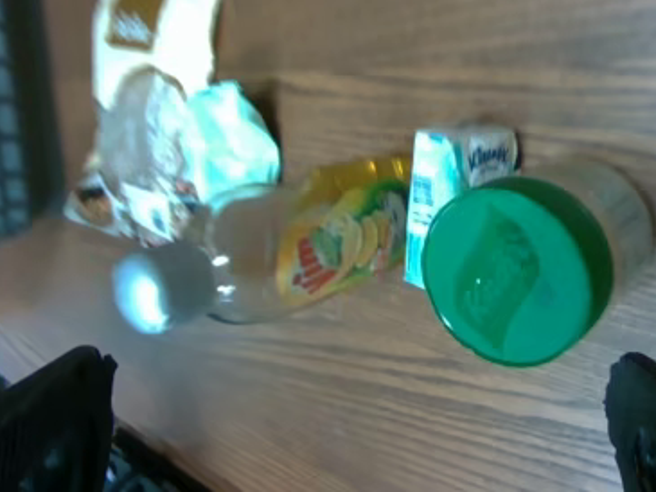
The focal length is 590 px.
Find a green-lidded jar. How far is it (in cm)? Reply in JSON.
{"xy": [540, 241], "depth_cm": 19.6}
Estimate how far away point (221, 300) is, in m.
0.226
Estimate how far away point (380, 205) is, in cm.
28.7
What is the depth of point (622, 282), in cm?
21.5
